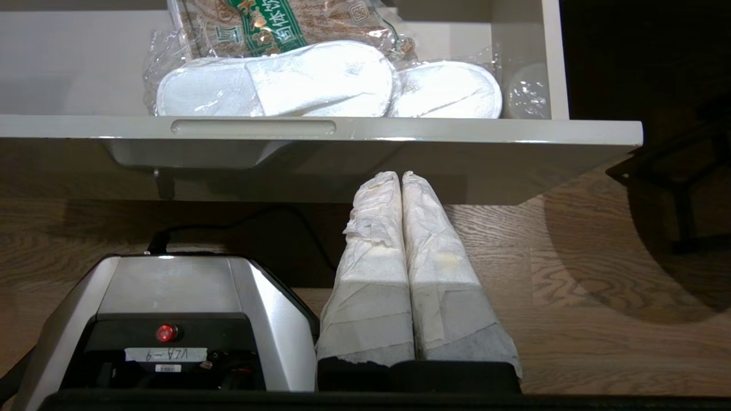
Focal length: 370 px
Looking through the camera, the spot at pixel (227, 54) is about 0.45 m away.
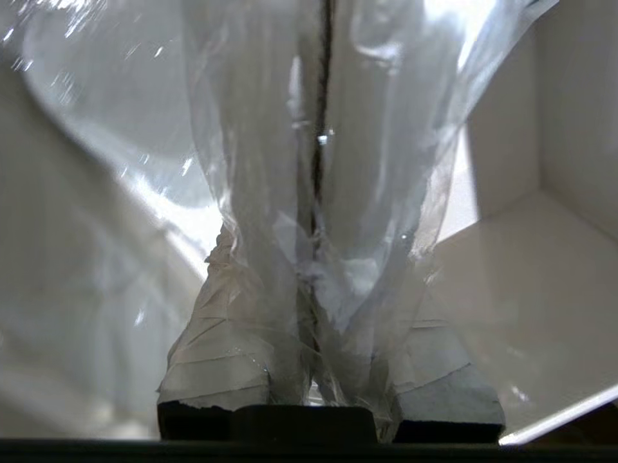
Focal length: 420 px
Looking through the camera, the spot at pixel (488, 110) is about 0.30 m away.
